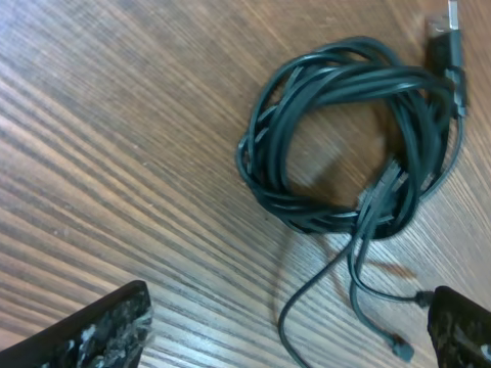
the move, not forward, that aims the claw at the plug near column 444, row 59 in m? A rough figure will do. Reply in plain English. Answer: 0.07 metres right and 0.06 metres up, then it's aligned.
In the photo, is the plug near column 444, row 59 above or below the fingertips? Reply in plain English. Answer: The plug near column 444, row 59 appears above the fingertips in the photo.
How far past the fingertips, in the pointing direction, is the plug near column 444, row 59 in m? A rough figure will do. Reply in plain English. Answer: 0.09 metres or so.
